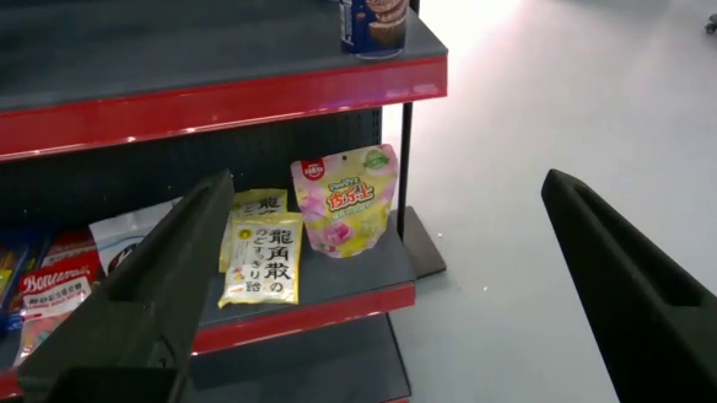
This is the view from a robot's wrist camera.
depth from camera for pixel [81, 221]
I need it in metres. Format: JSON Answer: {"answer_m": 0.80}
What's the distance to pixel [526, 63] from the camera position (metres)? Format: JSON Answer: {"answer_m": 2.29}
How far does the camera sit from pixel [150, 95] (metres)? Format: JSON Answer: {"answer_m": 0.36}
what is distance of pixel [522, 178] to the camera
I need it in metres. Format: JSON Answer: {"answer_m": 1.69}
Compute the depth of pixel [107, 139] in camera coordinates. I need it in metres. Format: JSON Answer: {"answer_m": 0.36}
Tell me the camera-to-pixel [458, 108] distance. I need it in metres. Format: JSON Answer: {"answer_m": 2.02}
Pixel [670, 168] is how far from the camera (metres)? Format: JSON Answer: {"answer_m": 1.74}
